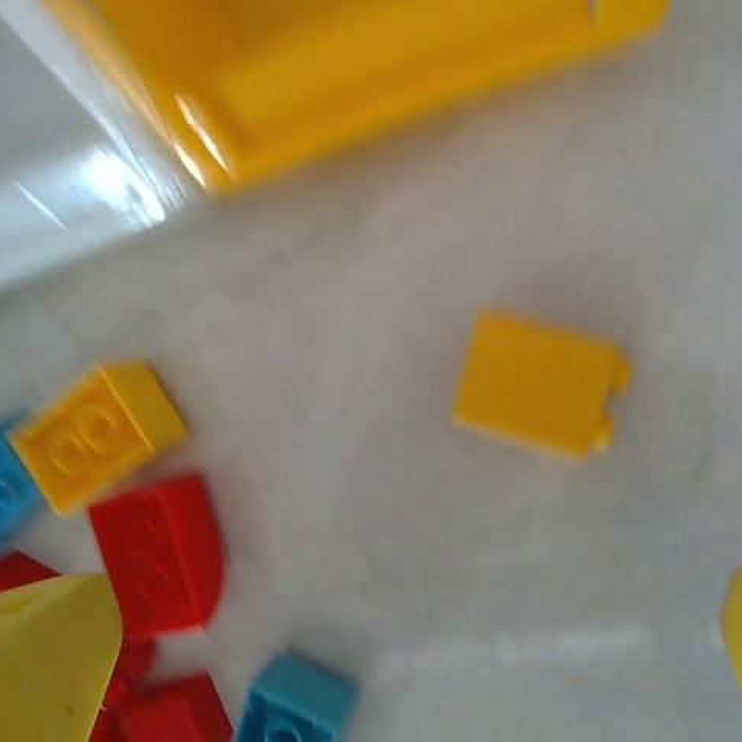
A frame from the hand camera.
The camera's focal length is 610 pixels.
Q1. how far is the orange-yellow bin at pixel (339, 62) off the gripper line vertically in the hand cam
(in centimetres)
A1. Up 7.5 centimeters

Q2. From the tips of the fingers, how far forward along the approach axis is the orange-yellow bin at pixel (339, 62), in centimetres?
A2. 9.2 centimeters

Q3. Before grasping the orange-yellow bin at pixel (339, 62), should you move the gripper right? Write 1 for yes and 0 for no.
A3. 0

